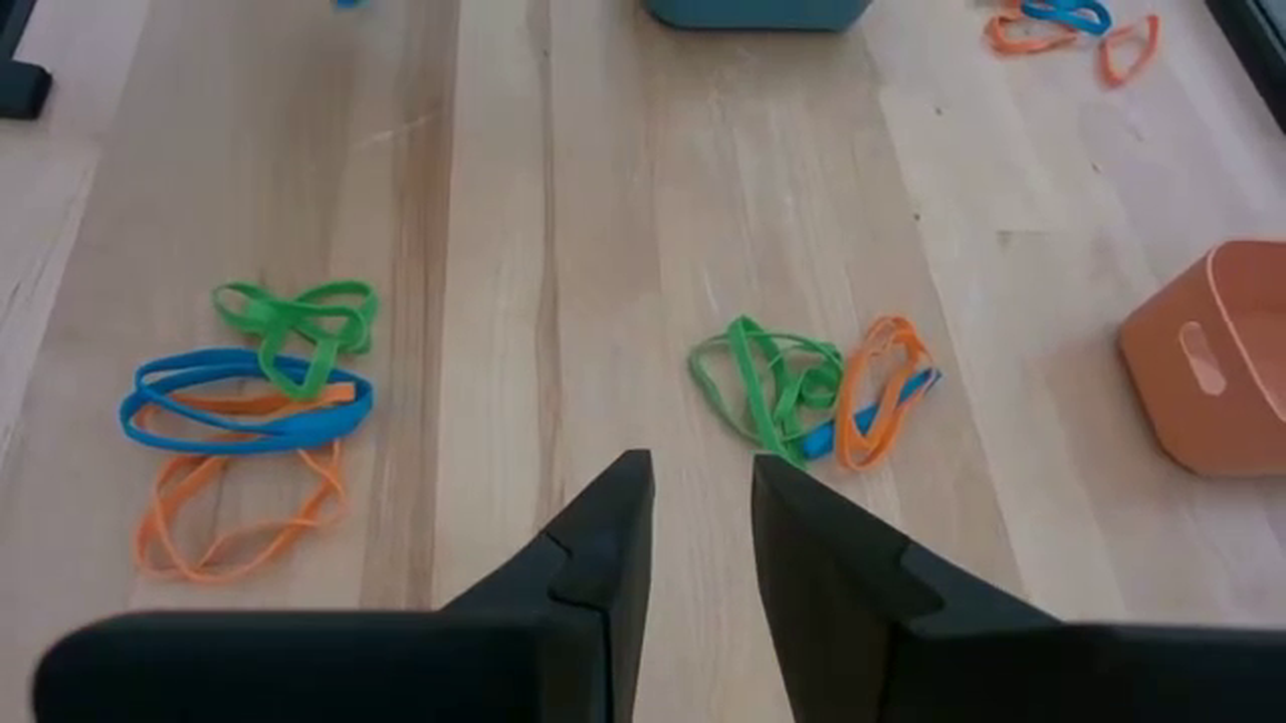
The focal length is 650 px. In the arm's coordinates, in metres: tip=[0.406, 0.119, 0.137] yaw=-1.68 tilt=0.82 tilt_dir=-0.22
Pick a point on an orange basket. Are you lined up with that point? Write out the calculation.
Orange basket: pixel (1202, 338)
Where the gripper would land if it went straight down: (626, 585)
Error right in the image: about 0.245 m
Error up in the image: about 0.100 m
Image right, in the arm's axes = (cos(yaw), sin(yaw)) = (cos(-1.68), sin(-1.68)) = (-0.109, -0.994)
Image up, in the arm's axes = (-sin(yaw), cos(yaw)) = (0.994, -0.109)
Move = error right * image right + error up * image up = 0.245 * (-0.109, -0.994) + 0.100 * (0.994, -0.109) = (0.073, -0.254) m
Target = tip + move = (0.406, 0.119) + (0.073, -0.254) = (0.479, -0.135) m
Length of the move = sqrt(0.073^2 + (-0.254)^2) = 0.264 m
Lined up (within 0.02 m)? 0.264 >= 0.02, so no
